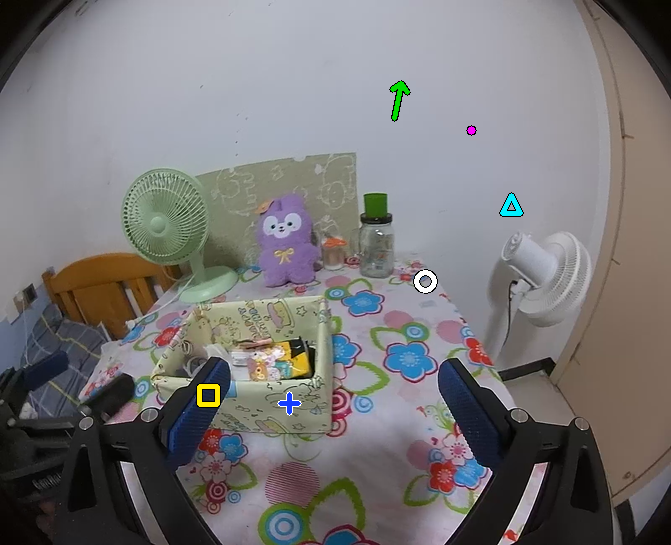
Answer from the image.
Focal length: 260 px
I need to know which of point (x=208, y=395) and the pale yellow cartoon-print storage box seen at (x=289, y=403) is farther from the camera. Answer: the pale yellow cartoon-print storage box seen at (x=289, y=403)
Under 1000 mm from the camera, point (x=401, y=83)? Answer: yes
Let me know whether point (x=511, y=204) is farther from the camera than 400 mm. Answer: yes
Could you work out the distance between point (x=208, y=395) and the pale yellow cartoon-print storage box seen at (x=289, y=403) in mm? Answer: approx. 155 mm
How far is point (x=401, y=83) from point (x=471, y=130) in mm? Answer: approx. 225 mm
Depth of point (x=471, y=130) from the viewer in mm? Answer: approx. 530 mm
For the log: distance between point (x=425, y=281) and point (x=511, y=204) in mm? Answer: approx. 421 mm
